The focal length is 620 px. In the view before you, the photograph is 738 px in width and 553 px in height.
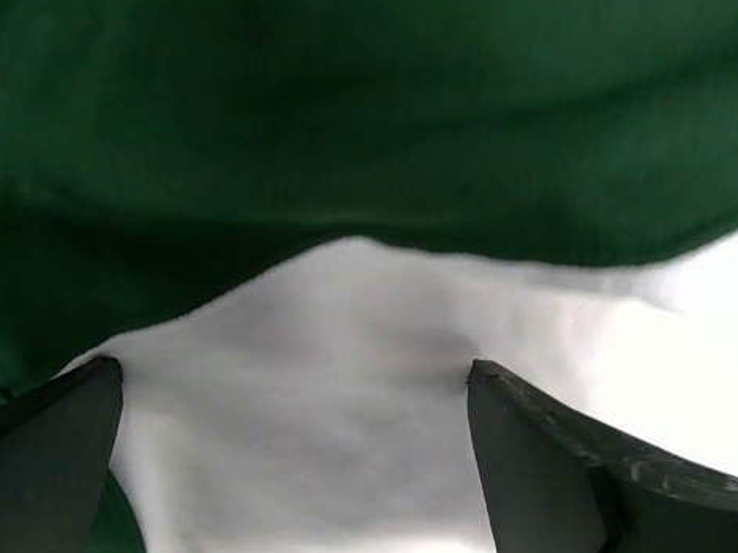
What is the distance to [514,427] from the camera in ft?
0.375

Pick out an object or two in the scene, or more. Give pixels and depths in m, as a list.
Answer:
- green sleeve (296,94): 0.124 m

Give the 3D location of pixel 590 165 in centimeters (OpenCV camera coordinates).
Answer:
(4.5, -2.3, 13.1)

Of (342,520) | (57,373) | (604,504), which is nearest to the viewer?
(604,504)

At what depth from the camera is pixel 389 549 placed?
0.569ft

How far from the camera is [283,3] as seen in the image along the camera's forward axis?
117 mm

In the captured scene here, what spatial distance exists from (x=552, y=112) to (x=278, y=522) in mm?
123

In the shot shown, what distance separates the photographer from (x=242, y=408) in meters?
0.151

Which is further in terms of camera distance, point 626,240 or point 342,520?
point 342,520

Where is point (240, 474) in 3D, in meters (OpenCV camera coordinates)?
(-0.033, 0.052, 0.159)

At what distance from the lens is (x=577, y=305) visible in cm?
15.1

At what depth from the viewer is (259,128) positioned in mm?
123

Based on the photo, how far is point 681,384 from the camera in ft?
0.531

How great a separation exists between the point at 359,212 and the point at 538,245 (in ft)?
0.137

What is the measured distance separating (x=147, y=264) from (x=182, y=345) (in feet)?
0.071

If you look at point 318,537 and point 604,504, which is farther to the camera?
point 318,537

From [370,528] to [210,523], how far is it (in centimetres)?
4.4

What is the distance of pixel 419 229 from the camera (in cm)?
13.8
